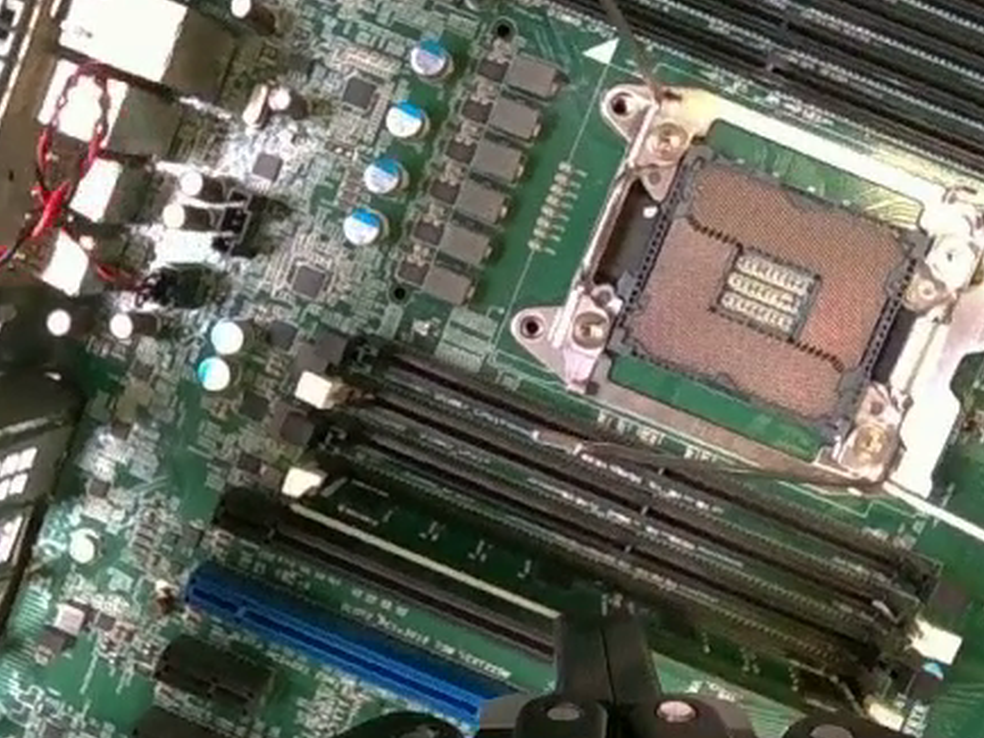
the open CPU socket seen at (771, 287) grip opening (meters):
0.085
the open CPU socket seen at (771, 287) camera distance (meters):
0.209
